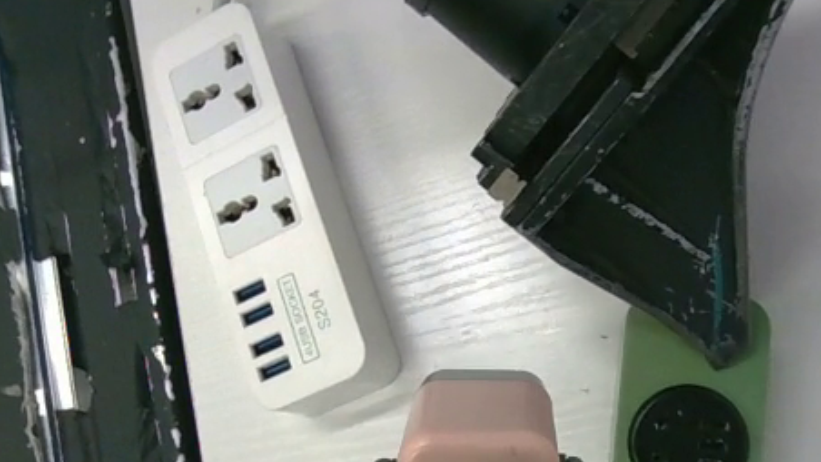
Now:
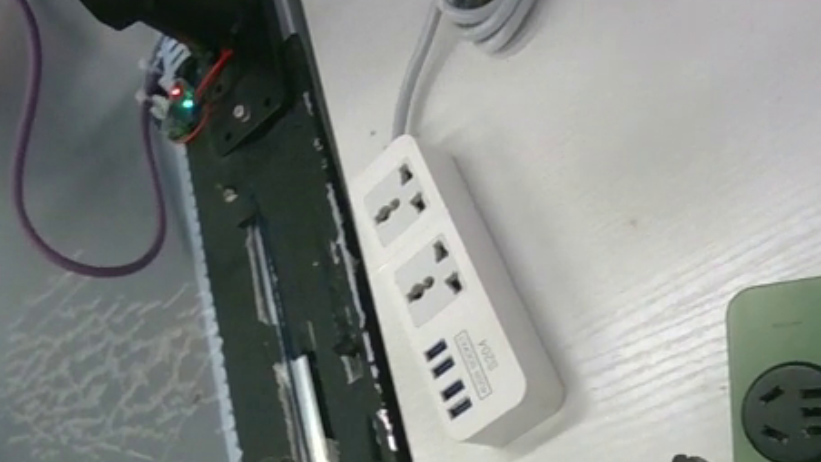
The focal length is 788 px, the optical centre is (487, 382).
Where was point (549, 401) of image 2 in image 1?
[383, 373]
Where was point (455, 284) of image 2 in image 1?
[285, 213]
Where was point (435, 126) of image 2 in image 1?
[273, 0]
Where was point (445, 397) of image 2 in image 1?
[256, 352]
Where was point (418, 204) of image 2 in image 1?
[246, 100]
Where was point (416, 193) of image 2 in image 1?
[245, 85]
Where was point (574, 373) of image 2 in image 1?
[413, 344]
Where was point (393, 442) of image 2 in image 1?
[170, 389]
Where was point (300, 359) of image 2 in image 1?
[46, 261]
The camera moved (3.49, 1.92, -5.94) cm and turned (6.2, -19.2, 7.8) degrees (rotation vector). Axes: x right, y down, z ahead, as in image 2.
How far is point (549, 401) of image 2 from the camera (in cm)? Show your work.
Same point in image 1: (383, 373)
Lens distortion: small
Corrected for the turn = (383, 373) rotated by (-6.2, 19.2, -7.8) degrees = (655, 456)
Parallax in x = 655 - 549 = 106 px
Pixels from centre = 655 - 487 = 168 px
Depth = (focal length * move right - pixels from centre * move ahead) / parallax = (788 * 3.49 - 168 * (-5.94)) / 106 = (2750.12 - (-997.92)) / 106 = 3748.04 / 106 = 35.4 cm
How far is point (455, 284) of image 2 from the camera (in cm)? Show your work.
Same point in image 1: (285, 213)
Lens distortion: small
Corrected for the turn = (285, 213) rotated by (-6.2, 19.2, -7.8) degrees = (540, 315)
Parallax in x = 540 - 455 = 85 px
Pixels from centre = 540 - 487 = 53 px
Depth = (focal length * move right - pixels from centre * move ahead) / parallax = (788 * 3.49 - 53 * (-5.94)) / 85 = (2750.12 - (-314.82)) / 85 = 3064.94 / 85 = 36.1 cm
